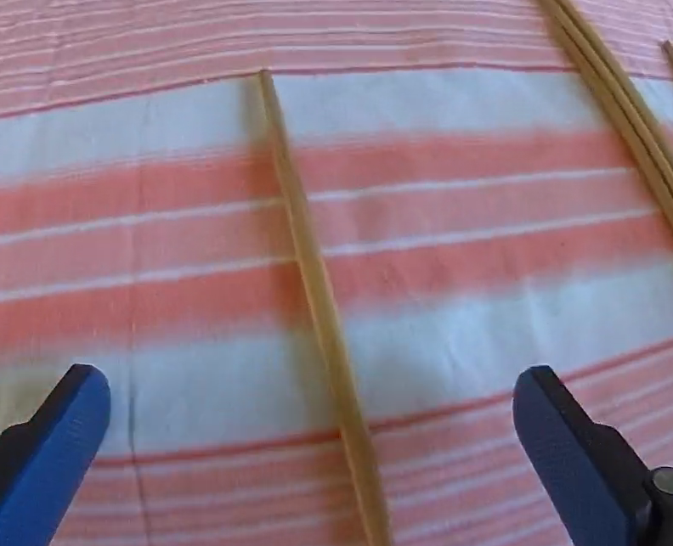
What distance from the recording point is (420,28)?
0.176 metres

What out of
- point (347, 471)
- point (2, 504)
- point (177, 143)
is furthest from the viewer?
point (177, 143)

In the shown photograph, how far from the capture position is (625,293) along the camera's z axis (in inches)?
5.82

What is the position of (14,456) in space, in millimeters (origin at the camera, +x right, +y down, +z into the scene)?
(-55, 33, 75)

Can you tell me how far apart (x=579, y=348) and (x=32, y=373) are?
0.147 meters

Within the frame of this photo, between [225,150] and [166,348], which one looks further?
[225,150]

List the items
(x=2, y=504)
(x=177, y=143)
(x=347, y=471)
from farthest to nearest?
(x=177, y=143)
(x=347, y=471)
(x=2, y=504)

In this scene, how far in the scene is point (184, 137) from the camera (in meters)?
0.145

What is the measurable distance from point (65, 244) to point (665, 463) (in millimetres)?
184

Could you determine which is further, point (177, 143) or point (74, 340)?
point (177, 143)

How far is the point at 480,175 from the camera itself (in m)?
0.155

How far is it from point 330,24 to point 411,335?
0.112 meters

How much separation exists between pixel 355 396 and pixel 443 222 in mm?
55

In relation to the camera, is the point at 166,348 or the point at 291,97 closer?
the point at 166,348

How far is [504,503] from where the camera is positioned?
0.393 ft

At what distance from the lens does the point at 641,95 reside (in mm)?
181

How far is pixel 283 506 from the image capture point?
0.113 m

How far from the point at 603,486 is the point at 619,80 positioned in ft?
0.559

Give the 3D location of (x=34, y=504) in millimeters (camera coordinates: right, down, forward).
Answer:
(-51, 41, 73)

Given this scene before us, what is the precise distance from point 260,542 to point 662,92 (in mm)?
225

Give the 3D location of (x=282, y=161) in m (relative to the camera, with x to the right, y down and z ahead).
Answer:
(-0.015, -0.032, 0.146)

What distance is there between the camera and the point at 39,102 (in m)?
0.142

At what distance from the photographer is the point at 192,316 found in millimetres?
127
